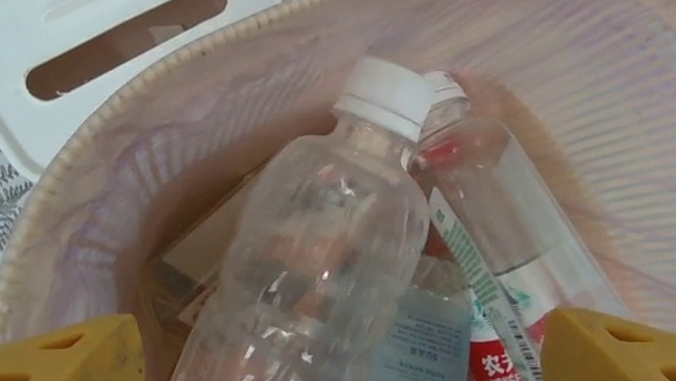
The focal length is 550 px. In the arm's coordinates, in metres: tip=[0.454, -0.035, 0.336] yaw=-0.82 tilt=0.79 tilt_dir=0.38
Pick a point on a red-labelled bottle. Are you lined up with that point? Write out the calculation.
Red-labelled bottle: pixel (511, 260)
Spot straight below the gripper: (252, 318)
Error right in the image ≈ 0.115 m
Error up in the image ≈ 0.019 m
Image right, in the arm's axes = (cos(yaw), sin(yaw)) = (cos(-0.82), sin(-0.82)) = (0.682, -0.731)
Image up, in the arm's axes = (-sin(yaw), cos(yaw)) = (0.731, 0.682)
Move = error right * image right + error up * image up = 0.115 * (0.682, -0.731) + 0.019 * (0.731, 0.682) = (0.092, -0.071) m
Goal = tip + move = (0.454, -0.035) + (0.092, -0.071) = (0.546, -0.106) m
Distance to move = sqrt(0.092^2 + (-0.071)^2) = 0.116 m
Lined up (within 0.02 m)? 0.116 >= 0.02, so no
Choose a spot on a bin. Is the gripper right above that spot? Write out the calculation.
Bin: pixel (617, 38)
Spot straight below the gripper: (252, 318)
Error right in the image ≈ 0.133 m
Error up in the image ≈ 0.100 m
Image right, in the arm's axes = (cos(yaw), sin(yaw)) = (cos(-0.82), sin(-0.82)) = (0.682, -0.731)
Image up, in the arm's axes = (-sin(yaw), cos(yaw)) = (0.731, 0.682)
Move = error right * image right + error up * image up = 0.133 * (0.682, -0.731) + 0.100 * (0.731, 0.682) = (0.164, -0.029) m
Goal = tip + move = (0.454, -0.035) + (0.164, -0.029) = (0.618, -0.064) m
Distance to move = sqrt(0.164^2 + (-0.029)^2) = 0.167 m
Lined up (within 0.02 m)? 0.167 >= 0.02, so no
